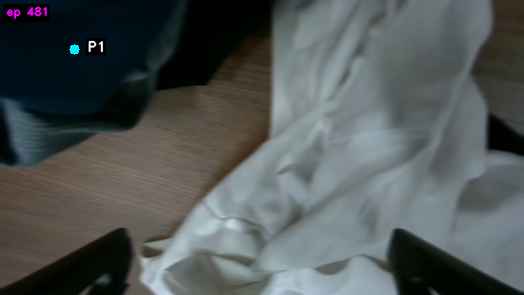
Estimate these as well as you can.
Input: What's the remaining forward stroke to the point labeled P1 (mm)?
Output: approx. 6 mm
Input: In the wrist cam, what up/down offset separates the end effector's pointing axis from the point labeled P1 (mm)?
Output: up 65 mm
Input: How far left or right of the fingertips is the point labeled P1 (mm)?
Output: left 50 mm
